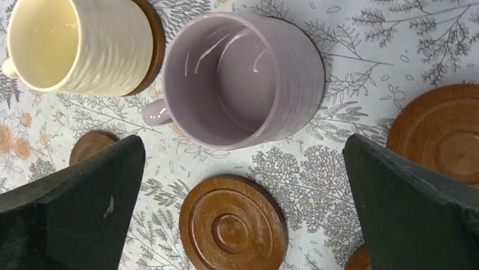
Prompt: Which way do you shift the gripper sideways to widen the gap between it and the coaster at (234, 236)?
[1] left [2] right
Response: 2

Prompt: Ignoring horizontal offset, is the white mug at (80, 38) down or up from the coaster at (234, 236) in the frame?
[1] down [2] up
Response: 2

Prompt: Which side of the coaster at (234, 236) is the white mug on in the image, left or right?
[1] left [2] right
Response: 1

